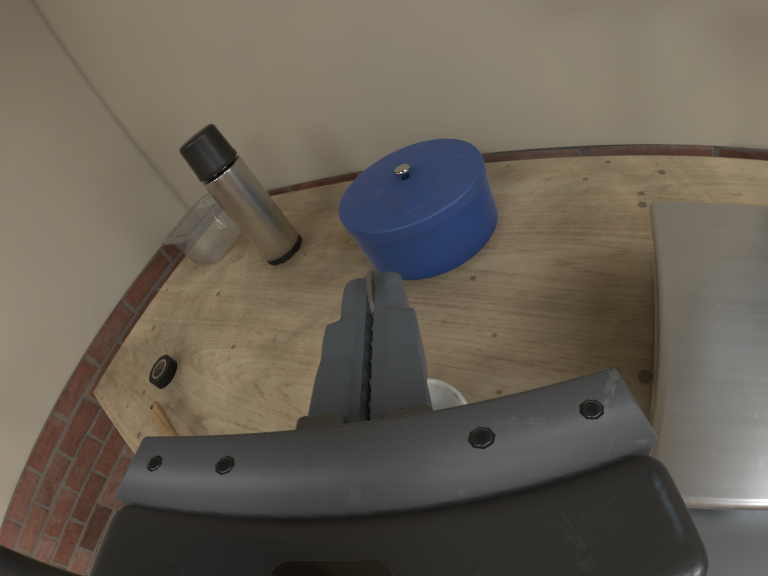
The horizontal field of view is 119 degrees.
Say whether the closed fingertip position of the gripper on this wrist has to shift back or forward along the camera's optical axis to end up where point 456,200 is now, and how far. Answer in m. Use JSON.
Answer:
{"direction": "forward", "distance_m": 0.228}

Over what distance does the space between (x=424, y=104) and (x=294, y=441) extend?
596mm

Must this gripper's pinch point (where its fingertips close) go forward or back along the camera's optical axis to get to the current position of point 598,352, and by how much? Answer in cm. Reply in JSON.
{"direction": "forward", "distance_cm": 13.8}

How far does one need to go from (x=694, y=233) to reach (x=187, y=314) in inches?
31.41

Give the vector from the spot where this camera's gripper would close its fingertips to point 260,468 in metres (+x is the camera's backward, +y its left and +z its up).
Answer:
(0.092, 0.021, -0.032)

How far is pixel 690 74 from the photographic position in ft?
1.020

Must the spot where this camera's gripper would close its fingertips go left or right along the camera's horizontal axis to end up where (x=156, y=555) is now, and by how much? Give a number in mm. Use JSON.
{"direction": "left", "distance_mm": 38}

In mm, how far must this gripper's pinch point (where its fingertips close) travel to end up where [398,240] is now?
260

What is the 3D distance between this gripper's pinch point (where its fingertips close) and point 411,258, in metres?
0.276

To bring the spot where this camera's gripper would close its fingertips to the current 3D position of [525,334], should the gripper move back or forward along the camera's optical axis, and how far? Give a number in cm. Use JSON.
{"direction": "forward", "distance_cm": 18.6}

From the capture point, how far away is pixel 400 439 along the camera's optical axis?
0.205 feet

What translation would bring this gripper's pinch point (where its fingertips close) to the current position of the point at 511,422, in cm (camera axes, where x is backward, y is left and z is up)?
(9.5, -2.5, -2.1)

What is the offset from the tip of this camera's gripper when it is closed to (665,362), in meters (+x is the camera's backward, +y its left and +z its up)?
(-0.012, -0.165, -0.040)

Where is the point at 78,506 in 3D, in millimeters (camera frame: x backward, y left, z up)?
(-798, 1048, -750)

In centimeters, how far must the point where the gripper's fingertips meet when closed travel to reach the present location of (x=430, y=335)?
24.8

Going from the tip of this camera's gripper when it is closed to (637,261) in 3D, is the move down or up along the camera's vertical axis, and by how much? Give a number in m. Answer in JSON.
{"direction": "up", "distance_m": 0.031}

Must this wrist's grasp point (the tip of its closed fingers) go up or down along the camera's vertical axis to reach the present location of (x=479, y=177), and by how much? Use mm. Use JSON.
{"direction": "up", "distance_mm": 128}

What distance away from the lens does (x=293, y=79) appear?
604 mm

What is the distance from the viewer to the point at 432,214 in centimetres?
38.2

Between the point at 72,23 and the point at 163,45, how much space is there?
18.00 inches
